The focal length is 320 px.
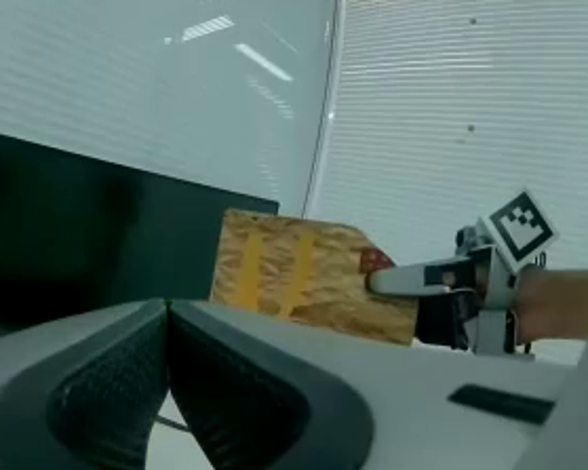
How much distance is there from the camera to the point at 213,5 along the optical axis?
0.620m

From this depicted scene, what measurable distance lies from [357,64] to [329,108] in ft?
0.617

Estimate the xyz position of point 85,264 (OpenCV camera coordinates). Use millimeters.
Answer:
(-274, 55, 378)

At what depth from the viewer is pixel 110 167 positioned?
37.3cm

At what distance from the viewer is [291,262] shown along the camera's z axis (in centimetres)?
38.4

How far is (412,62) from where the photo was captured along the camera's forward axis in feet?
3.248

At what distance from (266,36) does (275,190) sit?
46.2 cm

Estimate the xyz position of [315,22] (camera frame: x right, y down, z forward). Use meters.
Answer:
(0.124, -0.735, 1.009)

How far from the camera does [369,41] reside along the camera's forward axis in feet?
3.448

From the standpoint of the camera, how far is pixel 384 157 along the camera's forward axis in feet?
3.457

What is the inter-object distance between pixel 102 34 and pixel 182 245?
1.364 feet

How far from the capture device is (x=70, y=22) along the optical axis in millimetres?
363

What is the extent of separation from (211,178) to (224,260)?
41.7 cm

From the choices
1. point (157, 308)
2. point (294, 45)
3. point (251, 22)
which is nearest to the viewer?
point (157, 308)

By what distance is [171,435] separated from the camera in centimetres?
53.8

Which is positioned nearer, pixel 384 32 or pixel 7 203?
pixel 7 203

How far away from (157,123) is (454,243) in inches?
33.88

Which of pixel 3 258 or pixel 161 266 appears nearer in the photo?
pixel 3 258

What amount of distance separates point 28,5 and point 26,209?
1.163ft

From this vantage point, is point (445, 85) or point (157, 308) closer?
point (157, 308)

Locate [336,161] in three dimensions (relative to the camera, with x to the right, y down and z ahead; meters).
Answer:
(0.152, -0.248, 1.132)

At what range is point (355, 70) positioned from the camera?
3.560 feet

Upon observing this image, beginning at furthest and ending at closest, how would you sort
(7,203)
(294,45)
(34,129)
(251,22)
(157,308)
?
(294,45) > (251,22) > (34,129) > (7,203) > (157,308)
